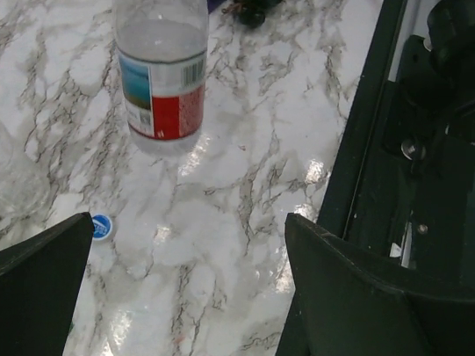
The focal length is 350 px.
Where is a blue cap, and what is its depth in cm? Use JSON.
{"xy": [103, 222], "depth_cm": 35.4}
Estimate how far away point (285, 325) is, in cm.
34.4
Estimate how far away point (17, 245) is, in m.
0.106
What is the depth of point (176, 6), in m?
0.207
